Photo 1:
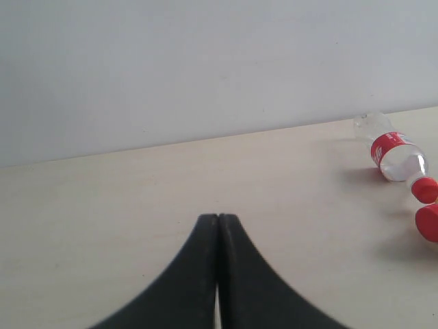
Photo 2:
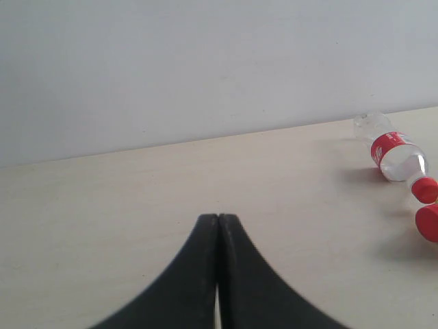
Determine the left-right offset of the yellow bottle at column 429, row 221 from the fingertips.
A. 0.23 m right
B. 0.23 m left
A

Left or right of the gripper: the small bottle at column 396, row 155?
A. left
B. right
B

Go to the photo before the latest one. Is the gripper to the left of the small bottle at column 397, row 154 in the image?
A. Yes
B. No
A

